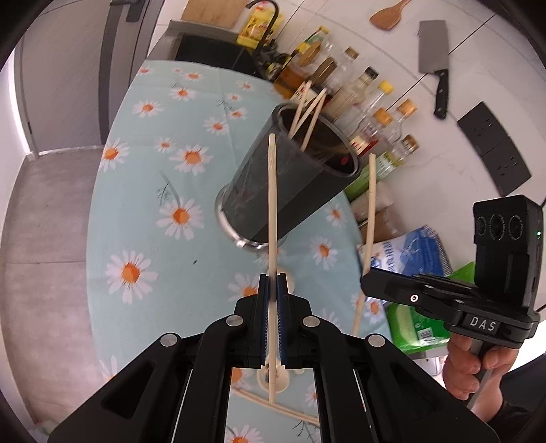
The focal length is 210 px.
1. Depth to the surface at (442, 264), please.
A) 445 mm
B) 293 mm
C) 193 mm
B) 293 mm
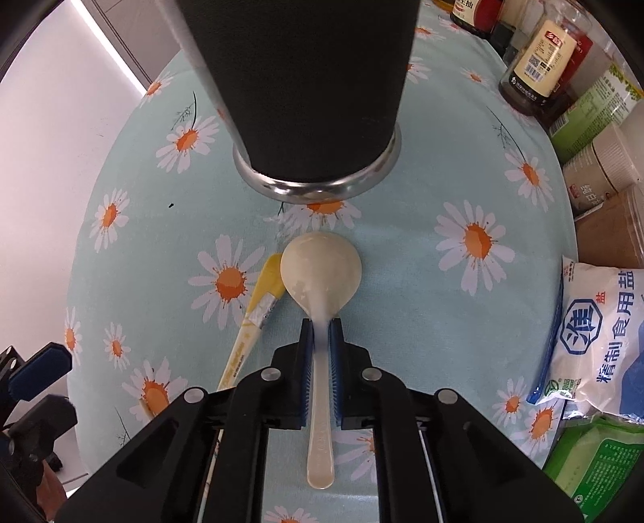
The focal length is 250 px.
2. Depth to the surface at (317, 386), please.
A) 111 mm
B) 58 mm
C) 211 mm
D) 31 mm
A) 111 mm
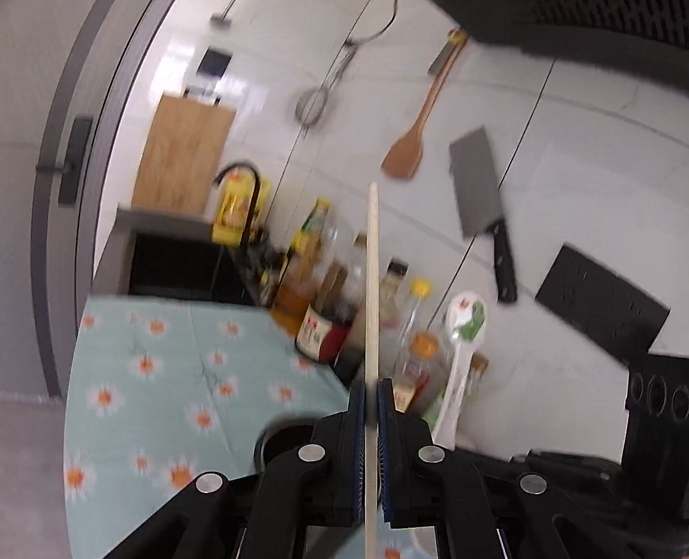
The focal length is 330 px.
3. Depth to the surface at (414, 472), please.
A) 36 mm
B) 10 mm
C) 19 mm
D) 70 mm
D) 70 mm
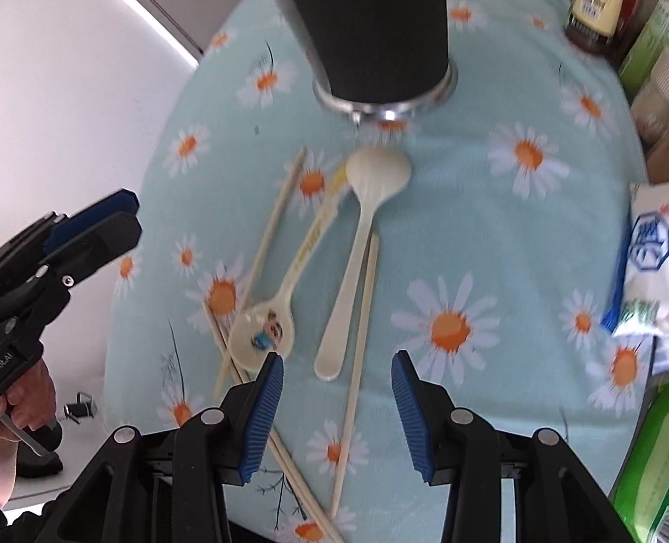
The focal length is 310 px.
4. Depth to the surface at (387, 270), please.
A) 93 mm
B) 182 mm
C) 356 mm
B) 182 mm
